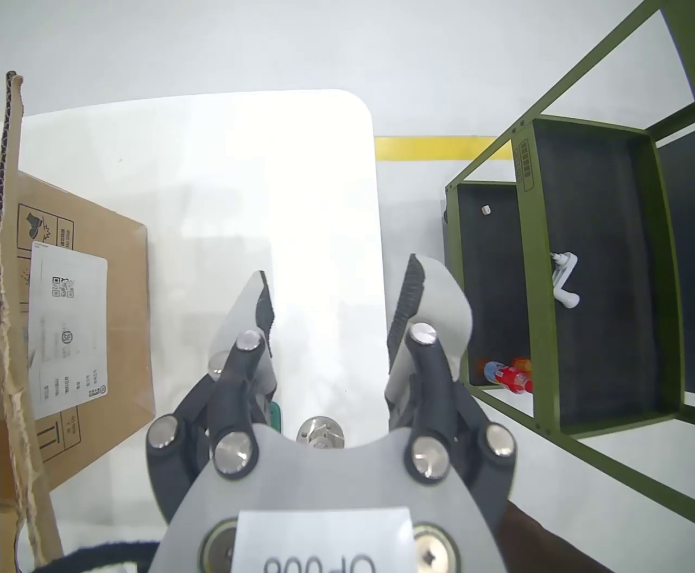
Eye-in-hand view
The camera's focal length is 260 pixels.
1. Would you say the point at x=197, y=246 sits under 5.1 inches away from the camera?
nope
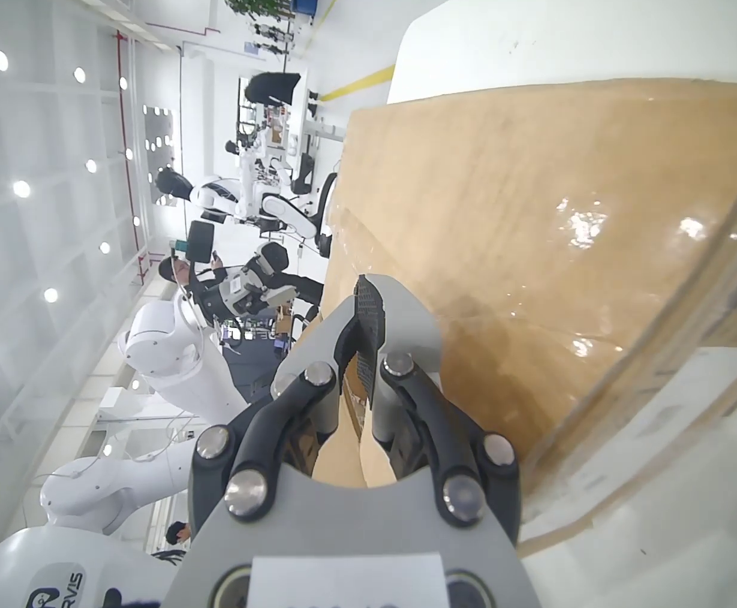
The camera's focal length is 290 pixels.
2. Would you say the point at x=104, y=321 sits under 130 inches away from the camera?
nope
